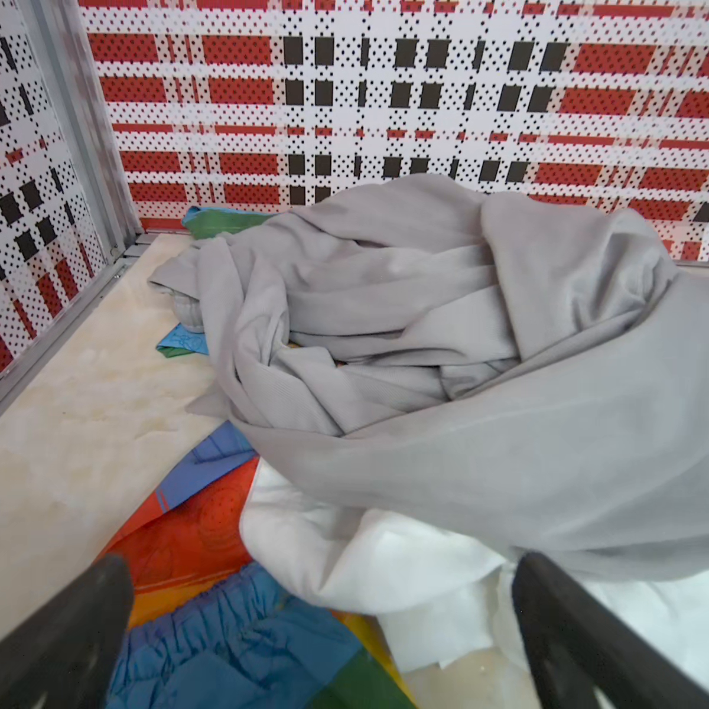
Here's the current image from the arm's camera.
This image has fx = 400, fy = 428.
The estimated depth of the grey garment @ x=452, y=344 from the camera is one hundred seventy-six millimetres.
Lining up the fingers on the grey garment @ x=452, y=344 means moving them sixty millimetres to the right and eleven millimetres up.
